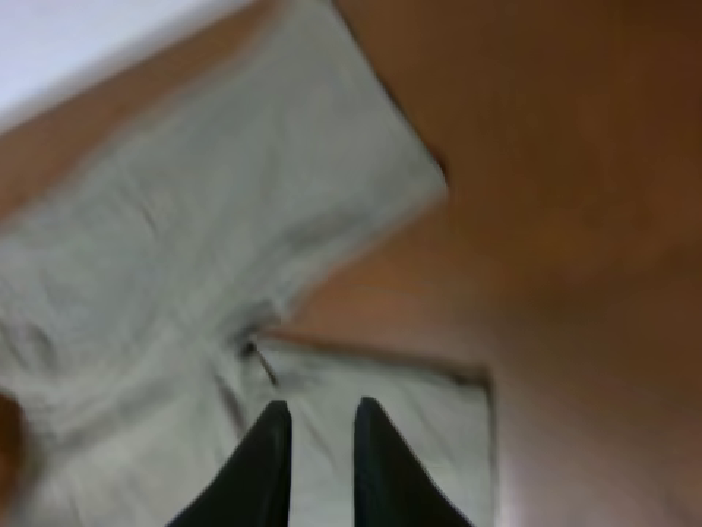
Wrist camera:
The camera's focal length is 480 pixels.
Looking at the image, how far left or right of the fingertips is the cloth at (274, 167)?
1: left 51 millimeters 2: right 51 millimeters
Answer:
1
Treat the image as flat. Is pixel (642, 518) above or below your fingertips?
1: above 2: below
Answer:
2
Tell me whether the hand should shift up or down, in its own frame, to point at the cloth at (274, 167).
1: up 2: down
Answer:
2
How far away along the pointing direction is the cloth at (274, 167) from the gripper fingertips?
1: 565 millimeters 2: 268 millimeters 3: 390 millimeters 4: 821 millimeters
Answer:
3
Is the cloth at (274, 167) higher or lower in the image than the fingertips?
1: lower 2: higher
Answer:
2
